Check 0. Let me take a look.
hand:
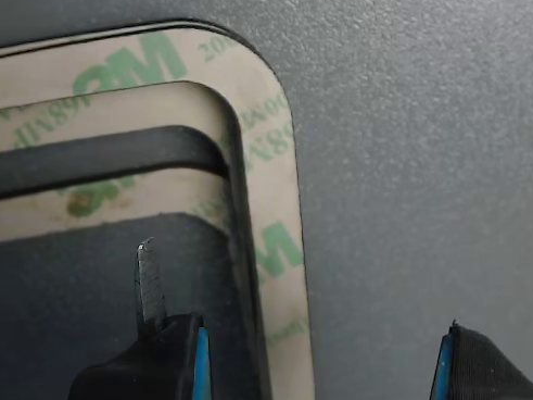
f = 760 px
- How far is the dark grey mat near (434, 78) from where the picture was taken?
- about 17.5cm
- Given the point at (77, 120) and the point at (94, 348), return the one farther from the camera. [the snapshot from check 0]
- the point at (94, 348)
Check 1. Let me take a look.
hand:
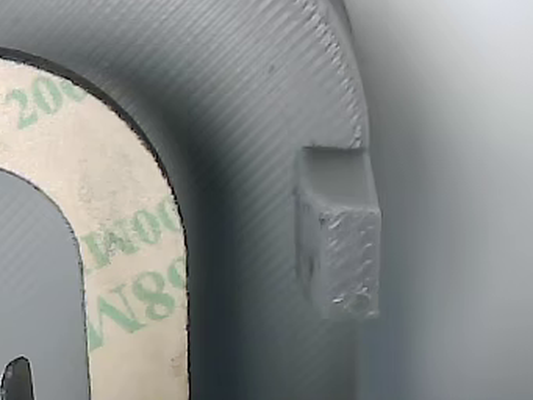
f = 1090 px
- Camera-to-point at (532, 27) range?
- about 17.1cm
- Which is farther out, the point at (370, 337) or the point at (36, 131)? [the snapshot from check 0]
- the point at (370, 337)
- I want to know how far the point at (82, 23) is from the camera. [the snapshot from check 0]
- about 16.4cm
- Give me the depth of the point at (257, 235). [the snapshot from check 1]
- about 12.9cm
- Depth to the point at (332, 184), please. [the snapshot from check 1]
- about 11.3cm
